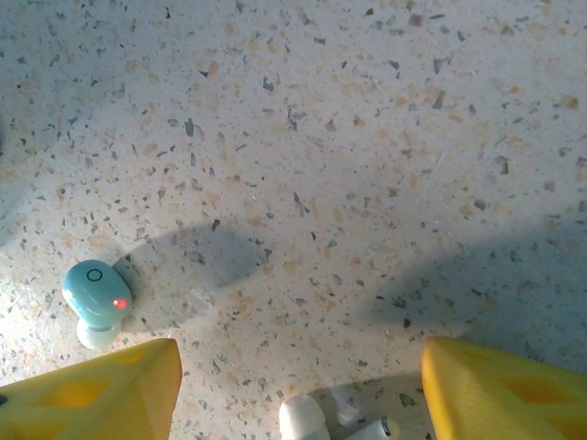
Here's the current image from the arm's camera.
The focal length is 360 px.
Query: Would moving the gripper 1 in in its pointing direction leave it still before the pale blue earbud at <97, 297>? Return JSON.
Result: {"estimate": false}
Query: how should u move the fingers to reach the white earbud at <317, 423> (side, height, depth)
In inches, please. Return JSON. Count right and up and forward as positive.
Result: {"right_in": 0.2, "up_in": -0.9, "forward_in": -0.1}
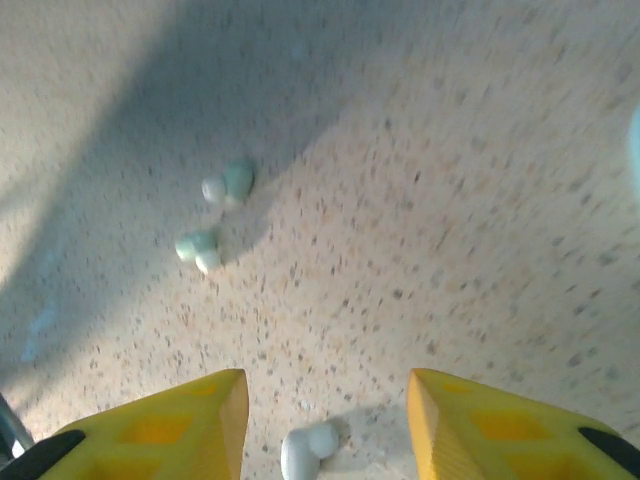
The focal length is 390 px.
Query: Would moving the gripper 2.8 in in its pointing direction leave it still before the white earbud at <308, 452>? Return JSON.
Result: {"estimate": false}
